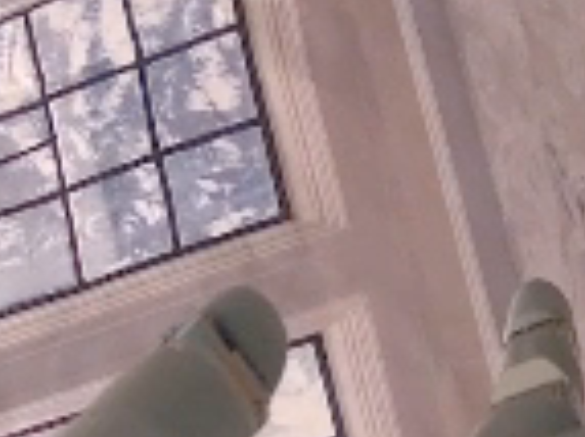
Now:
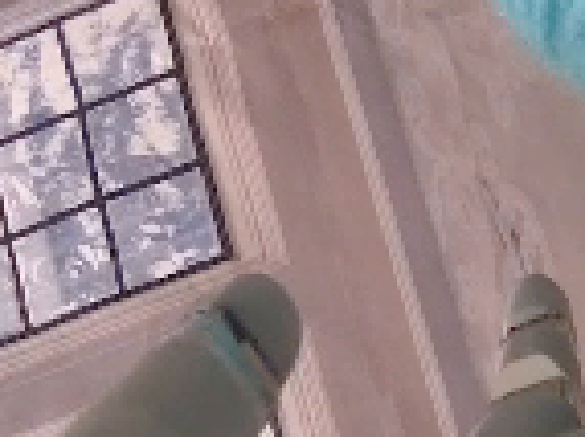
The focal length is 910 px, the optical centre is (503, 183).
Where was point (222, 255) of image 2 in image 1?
[281, 215]
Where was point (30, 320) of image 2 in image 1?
[84, 275]
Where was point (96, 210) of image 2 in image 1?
[152, 165]
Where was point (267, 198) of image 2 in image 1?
[328, 160]
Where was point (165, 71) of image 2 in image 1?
[227, 26]
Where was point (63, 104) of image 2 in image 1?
[122, 56]
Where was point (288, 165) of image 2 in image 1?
[348, 125]
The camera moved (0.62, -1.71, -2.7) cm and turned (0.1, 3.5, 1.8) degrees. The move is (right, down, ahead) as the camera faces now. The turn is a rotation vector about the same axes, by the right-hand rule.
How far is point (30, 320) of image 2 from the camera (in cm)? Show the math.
Same point in image 1: (84, 275)
Lens distortion: small, but non-square pixels can throw off triangulation
Estimated depth ≈ 55.3 cm
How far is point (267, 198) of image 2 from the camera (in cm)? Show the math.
Same point in image 1: (328, 160)
Lens distortion: small
Without the rotation = (328, 160) rotated by (-0.1, -3.5, -1.8) degrees = (269, 168)
Parallax in y = 168 - 198 = -30 px
Pixels from centre = 168 - 183 = -15 px
Depth = (focal length · move down - pixels from centre · move ahead) / parallax = (910 · (-1.71) - (-15) · (-2.7)) / (-30) = (-1556.1 - 40.5) / (-30) = -1596.6 / (-30) = 53.2 cm
